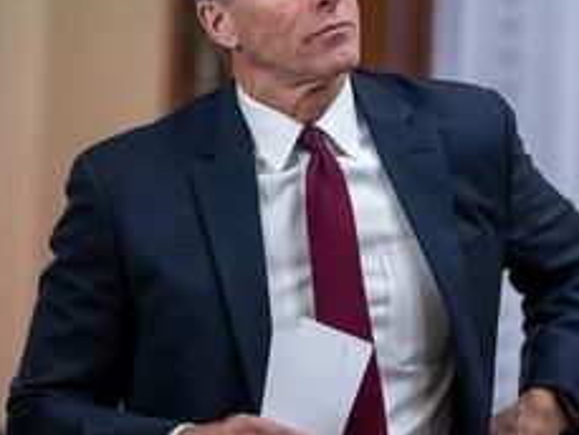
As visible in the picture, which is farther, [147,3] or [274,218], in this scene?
[147,3]

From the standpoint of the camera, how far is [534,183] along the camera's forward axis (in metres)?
3.24

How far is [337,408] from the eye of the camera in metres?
2.88

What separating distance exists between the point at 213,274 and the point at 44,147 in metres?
5.92

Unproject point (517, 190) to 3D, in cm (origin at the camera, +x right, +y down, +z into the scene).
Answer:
(31, -4, 321)

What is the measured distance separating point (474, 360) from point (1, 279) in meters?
5.94

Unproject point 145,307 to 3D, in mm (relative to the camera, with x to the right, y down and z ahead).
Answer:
(-183, 114, 3021)

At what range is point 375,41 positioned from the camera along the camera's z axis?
20.3ft

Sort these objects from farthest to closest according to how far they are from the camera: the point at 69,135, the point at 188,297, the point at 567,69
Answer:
1. the point at 69,135
2. the point at 567,69
3. the point at 188,297

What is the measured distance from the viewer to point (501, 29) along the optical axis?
616 cm

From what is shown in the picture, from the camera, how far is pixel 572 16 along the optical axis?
6.18 meters

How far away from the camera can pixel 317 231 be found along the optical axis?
3016mm

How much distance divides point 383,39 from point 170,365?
3.26 meters

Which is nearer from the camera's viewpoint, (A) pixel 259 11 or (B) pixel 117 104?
(A) pixel 259 11

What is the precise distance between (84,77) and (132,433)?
5.92 m

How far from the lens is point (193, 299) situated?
2.99 metres

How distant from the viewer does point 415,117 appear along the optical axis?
3184mm

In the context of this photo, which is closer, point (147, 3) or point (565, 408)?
point (565, 408)

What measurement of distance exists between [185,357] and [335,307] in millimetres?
200

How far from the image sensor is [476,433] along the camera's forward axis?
299 centimetres

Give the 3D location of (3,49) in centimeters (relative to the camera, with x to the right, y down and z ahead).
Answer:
(-107, -63, 889)

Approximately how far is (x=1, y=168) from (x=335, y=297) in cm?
598

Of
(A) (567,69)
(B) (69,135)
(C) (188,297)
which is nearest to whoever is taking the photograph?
(C) (188,297)
